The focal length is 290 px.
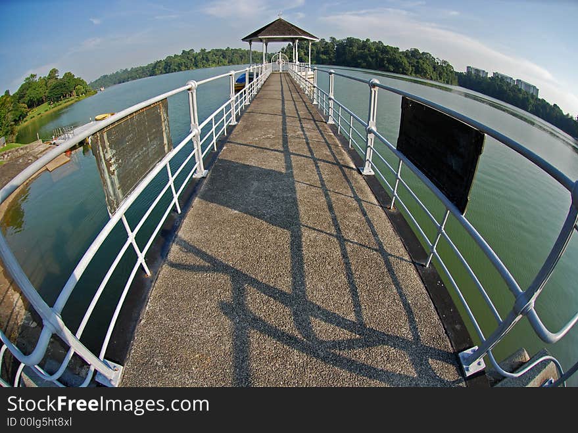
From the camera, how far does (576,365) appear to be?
120 centimetres

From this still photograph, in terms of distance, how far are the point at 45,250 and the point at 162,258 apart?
13.4 m

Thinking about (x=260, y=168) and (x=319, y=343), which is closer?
(x=319, y=343)

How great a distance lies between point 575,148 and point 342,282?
23912 mm

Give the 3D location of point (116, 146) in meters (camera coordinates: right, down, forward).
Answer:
(-1.18, -0.48, 1.99)

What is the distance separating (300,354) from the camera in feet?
6.22

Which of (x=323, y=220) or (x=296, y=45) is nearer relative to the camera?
(x=323, y=220)

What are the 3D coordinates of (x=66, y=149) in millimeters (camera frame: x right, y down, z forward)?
(-1169, -353, 1535)

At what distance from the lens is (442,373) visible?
5.89 feet

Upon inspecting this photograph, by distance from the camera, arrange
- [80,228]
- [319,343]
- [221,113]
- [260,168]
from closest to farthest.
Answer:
[319,343] < [260,168] < [80,228] < [221,113]

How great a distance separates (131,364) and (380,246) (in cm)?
226

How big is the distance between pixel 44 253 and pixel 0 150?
34751 mm

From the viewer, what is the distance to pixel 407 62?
52034mm

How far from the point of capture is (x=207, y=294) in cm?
234

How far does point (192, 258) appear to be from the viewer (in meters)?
2.73

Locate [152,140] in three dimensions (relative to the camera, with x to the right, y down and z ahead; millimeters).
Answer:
(-1243, -691, 2664)

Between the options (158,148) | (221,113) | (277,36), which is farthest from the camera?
(221,113)

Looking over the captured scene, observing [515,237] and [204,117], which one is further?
[204,117]

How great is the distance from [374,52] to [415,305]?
72.2 m

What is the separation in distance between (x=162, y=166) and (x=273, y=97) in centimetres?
1025

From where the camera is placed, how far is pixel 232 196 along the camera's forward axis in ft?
12.7

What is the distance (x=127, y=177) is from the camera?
2.19 m

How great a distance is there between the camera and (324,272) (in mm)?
2550
